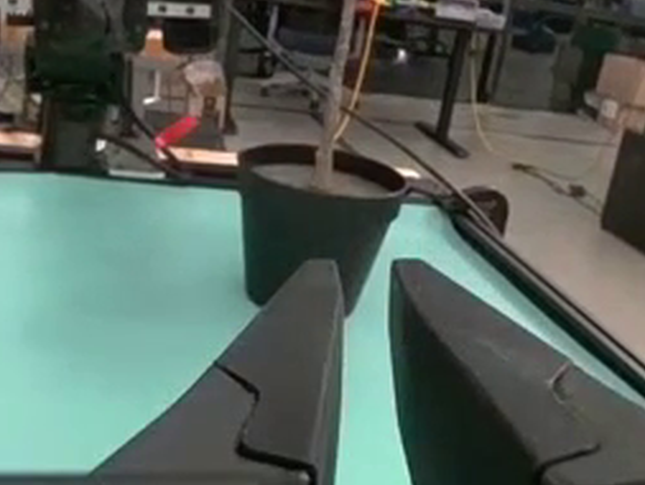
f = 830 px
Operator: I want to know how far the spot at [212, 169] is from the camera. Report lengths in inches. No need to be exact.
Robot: 30 in
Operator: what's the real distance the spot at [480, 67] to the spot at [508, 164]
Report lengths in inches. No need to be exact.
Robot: 38 in
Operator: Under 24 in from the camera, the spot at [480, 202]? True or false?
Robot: false
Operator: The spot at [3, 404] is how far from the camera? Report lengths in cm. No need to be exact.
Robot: 41 cm
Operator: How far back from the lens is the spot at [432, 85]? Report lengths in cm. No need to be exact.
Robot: 455 cm
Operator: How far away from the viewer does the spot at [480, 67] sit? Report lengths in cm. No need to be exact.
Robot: 487 cm
